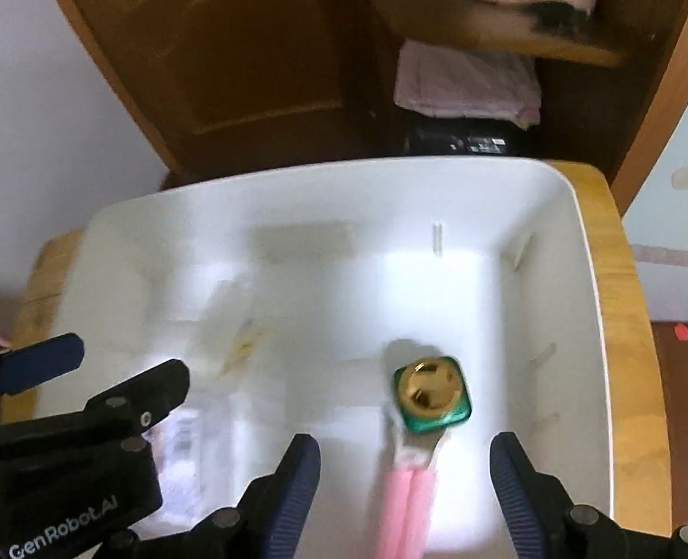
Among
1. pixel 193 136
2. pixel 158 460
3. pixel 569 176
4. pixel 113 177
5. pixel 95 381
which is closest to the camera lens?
pixel 158 460

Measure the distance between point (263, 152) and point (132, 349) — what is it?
1.155 metres

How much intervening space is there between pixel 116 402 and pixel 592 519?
13.1 centimetres

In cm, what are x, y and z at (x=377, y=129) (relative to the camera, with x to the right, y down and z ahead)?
(9.1, -48.5, 116.8)

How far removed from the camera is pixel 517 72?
616mm

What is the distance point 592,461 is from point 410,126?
716mm

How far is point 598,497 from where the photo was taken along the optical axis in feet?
0.345

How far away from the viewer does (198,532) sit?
2.58 inches

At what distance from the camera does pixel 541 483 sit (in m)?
0.073

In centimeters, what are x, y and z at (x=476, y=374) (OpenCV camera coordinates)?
(8.0, 5.7, 21.6)

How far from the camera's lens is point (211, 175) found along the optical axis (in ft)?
4.673

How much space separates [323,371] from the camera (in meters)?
0.238

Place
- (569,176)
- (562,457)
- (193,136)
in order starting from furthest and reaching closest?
(193,136) > (569,176) > (562,457)

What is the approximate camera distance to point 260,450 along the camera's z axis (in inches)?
8.77

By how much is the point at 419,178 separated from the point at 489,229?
0.062 meters

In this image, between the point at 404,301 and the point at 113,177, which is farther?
the point at 113,177

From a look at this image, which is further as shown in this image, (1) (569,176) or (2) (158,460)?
(1) (569,176)

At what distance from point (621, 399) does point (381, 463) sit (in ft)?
0.516

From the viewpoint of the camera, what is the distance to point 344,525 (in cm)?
18.9

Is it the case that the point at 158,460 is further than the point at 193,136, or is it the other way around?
the point at 193,136

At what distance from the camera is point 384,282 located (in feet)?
0.837

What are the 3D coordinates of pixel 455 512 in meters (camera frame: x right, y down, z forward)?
(0.060, 0.130, 0.180)

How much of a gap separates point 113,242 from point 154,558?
24.9cm
